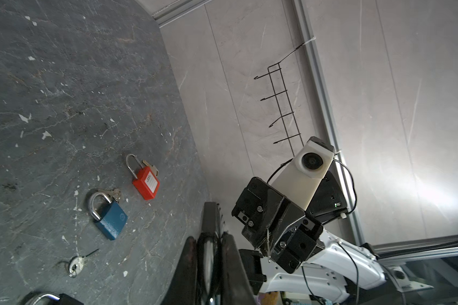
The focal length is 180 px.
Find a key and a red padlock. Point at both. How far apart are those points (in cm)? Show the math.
Key: pixel (76, 265), depth: about 20.4 cm
Red padlock: pixel (146, 183), depth: about 32.9 cm
Gap across the image: about 7.1 cm
Depth gap = 32.9 - 20.4 = 12.5 cm
Straight-line distance = sqrt(gap across the image^2 + depth gap^2) = sqrt(7.1^2 + 12.5^2) = 14.4 cm
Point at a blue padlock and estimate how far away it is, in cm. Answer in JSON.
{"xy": [112, 219], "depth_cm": 25.0}
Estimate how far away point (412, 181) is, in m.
0.607
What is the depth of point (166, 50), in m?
0.726
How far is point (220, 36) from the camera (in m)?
0.680
